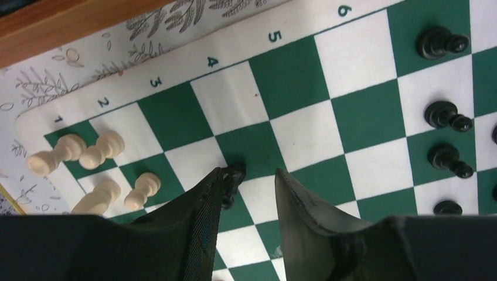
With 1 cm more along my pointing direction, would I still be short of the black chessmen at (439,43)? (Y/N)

Y

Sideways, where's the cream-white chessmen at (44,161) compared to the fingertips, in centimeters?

11.7 cm left

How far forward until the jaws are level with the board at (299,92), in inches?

1.3 in

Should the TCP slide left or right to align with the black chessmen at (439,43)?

Right

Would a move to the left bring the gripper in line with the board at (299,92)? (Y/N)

N

